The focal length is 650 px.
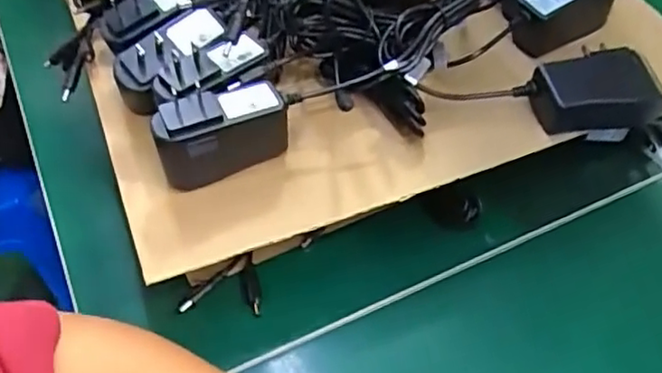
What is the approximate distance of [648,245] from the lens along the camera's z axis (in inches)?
17.09

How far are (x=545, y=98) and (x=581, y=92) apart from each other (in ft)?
0.07

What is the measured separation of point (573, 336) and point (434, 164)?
0.15m

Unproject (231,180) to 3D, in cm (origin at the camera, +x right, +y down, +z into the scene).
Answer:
(-5.7, -0.3, 37.4)

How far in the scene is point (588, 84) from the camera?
1.251 feet

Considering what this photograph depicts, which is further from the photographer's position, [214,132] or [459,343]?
[459,343]

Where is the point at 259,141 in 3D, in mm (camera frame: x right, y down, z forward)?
(-40, -25, 362)

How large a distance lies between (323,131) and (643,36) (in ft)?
1.40

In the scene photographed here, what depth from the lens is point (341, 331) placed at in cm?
38.8

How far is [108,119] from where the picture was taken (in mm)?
414

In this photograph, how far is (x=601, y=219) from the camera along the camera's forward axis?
0.44 meters

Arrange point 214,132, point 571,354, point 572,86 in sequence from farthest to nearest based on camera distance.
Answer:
point 571,354, point 572,86, point 214,132

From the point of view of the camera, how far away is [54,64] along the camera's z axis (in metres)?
0.47

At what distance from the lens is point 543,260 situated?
42.8 centimetres

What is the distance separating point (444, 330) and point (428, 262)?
0.141 ft

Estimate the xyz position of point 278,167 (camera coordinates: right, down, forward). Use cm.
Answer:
(-3.1, -1.1, 37.9)

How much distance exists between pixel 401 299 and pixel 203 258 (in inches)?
5.05

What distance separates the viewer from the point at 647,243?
1.425 feet

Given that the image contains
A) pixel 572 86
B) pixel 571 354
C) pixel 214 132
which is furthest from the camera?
pixel 571 354

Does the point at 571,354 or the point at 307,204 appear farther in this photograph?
the point at 571,354

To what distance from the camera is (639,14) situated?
636 millimetres

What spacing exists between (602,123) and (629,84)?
0.03m

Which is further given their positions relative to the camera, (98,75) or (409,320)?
(98,75)
